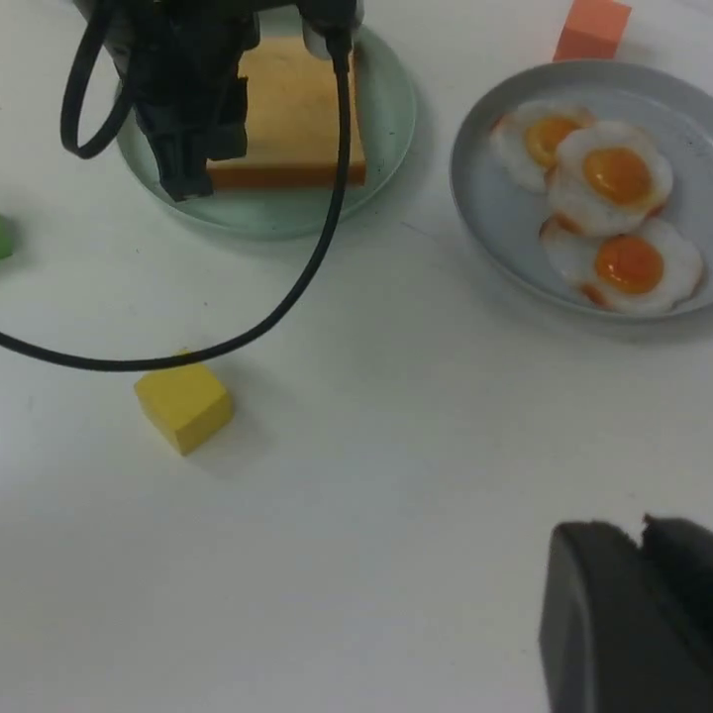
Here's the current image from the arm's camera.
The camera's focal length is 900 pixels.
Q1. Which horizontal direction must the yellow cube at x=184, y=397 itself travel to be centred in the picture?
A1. right

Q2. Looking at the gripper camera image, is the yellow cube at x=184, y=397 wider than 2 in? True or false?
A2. false

